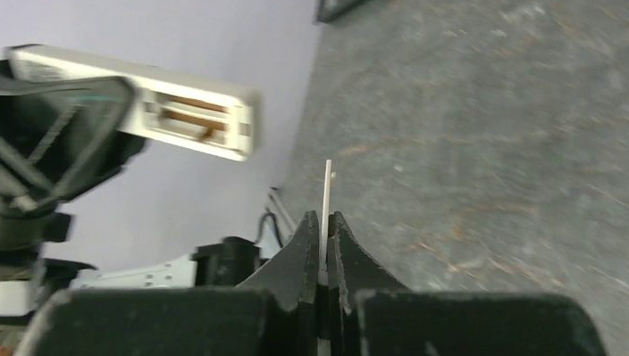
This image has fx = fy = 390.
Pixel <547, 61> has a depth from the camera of 24 cm.
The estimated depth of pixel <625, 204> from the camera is 18 cm.
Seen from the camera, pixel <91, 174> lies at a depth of 23 cm.
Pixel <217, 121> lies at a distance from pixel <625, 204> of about 21 cm.
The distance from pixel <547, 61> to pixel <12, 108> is 32 cm.
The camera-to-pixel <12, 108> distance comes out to 22 cm.
